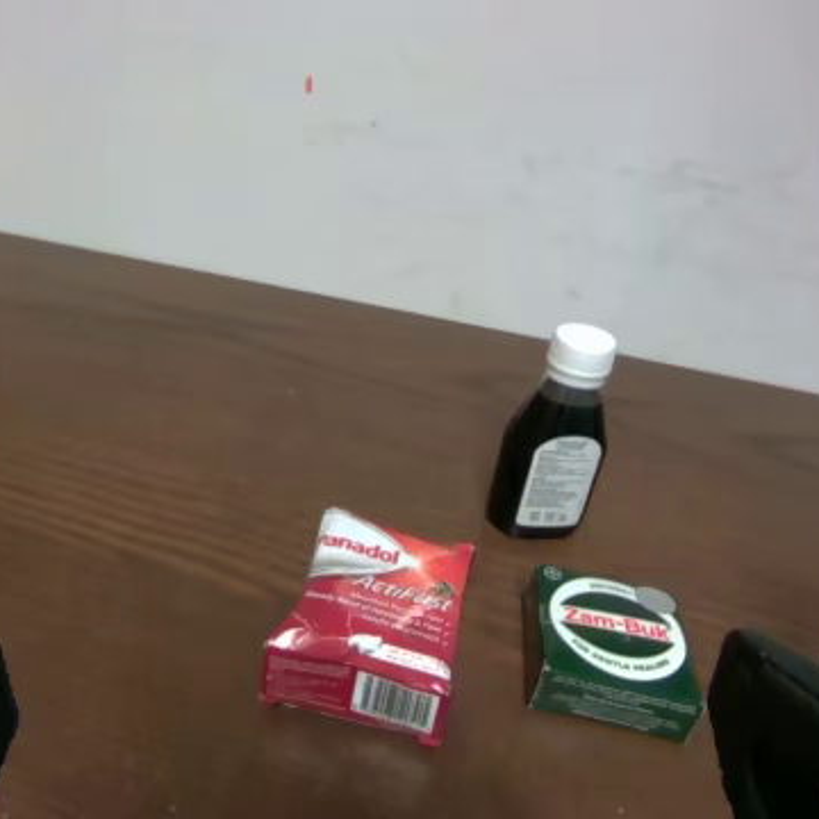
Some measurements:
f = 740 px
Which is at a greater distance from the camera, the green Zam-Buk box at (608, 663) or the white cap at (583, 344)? the white cap
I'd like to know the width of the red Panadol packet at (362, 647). 6.1 centimeters
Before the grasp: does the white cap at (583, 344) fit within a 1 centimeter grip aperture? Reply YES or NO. NO
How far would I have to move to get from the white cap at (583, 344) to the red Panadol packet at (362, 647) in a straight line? 16.9 centimeters
